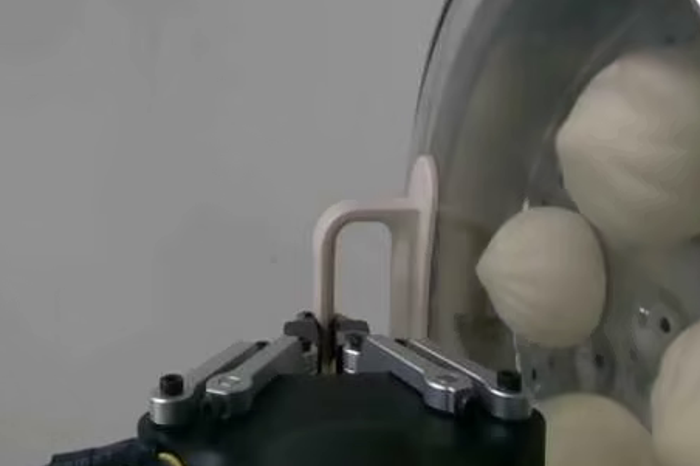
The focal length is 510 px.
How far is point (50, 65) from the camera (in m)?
0.520
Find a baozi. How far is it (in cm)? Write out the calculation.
Position in the image: (542, 267)
Endpoints: (517, 216), (580, 342)
Size in the image = √((580 - 517)² + (342 - 216)²) = 141 px
Real size ≈ 7.1 cm
Distance = focal length × real size / size in the image = 510 × 7.1 / 141 = 25.7 cm
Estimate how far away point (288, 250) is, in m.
0.548
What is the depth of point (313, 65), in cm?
51.7
